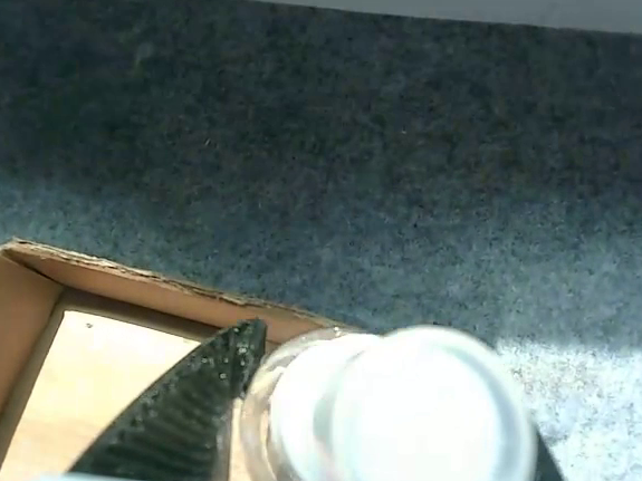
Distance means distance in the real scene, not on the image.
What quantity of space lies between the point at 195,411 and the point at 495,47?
217 mm

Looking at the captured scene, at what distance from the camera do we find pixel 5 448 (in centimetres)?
18.3

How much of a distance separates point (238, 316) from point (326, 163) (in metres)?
0.082

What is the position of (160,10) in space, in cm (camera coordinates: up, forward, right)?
(11.1, 24.3, -7.7)

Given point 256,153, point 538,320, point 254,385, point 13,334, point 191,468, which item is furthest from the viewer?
point 256,153

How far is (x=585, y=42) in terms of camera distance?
239mm

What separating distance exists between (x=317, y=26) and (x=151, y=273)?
0.147 meters

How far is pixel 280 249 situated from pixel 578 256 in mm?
123

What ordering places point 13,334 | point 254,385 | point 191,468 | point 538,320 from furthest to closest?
point 538,320 → point 13,334 → point 254,385 → point 191,468

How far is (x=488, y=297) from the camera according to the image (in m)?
0.203

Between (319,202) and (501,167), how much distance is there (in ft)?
0.266

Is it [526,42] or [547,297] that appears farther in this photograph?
[526,42]

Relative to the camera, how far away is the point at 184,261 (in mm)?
207

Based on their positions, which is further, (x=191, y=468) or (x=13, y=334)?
(x=13, y=334)

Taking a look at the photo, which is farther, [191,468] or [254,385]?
[254,385]

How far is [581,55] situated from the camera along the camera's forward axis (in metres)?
0.238

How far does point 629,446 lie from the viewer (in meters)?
0.186

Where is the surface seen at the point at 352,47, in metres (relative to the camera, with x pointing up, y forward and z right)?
(0.091, 0.238, 0.015)

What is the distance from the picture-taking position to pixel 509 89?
232mm

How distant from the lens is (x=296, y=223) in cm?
21.2

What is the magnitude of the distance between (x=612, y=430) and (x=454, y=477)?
15.2 centimetres

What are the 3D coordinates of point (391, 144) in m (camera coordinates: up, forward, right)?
(0.043, 0.224, 0.031)

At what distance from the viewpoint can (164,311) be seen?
0.643 ft
